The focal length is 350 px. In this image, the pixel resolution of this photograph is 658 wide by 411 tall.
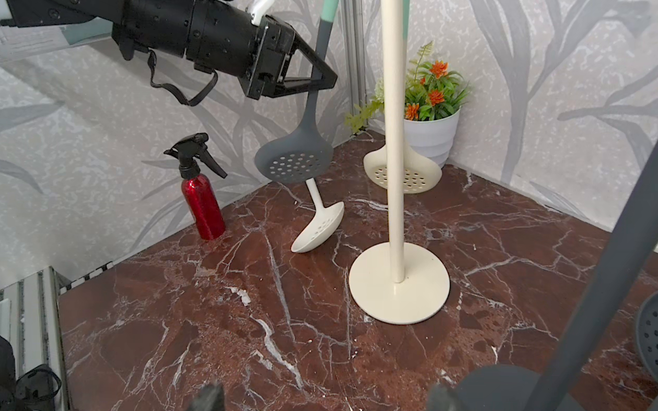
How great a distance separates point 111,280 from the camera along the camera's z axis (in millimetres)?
582

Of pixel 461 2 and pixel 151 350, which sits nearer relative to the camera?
pixel 151 350

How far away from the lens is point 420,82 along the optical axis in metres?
0.63

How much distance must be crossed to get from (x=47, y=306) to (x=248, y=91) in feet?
1.65

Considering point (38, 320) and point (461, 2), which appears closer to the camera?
point (38, 320)

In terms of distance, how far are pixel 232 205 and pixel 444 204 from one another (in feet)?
1.32

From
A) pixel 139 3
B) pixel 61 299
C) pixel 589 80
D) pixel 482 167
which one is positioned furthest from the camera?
pixel 482 167

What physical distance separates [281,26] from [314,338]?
34.3cm

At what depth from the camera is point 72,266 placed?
2.134 ft

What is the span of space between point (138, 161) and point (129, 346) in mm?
317

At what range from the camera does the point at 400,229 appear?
0.45 meters

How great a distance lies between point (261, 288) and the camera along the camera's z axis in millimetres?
532

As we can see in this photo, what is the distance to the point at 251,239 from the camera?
2.022ft

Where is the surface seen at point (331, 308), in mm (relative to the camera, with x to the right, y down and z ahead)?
(2, 132, 489)

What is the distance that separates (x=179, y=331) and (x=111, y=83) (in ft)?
1.29

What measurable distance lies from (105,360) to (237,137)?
1.461ft

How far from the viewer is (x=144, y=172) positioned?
0.66 metres

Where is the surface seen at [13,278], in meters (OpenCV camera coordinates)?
(-0.543, 0.117, 0.597)

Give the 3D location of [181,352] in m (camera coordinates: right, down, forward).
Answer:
(-0.195, 0.181, 0.465)

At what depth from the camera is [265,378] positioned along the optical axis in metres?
0.42

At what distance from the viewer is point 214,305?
1.695 feet

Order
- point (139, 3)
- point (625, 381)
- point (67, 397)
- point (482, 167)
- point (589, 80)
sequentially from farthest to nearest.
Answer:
1. point (482, 167)
2. point (589, 80)
3. point (67, 397)
4. point (625, 381)
5. point (139, 3)

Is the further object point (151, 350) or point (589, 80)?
point (589, 80)
